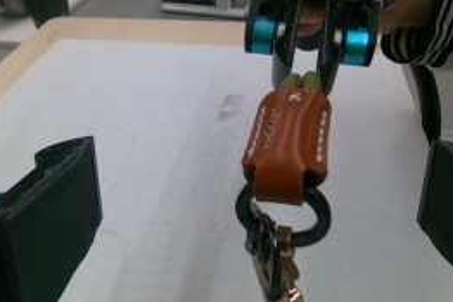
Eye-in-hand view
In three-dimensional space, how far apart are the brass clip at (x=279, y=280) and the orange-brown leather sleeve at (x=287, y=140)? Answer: 40 mm
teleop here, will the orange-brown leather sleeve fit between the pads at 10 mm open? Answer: No
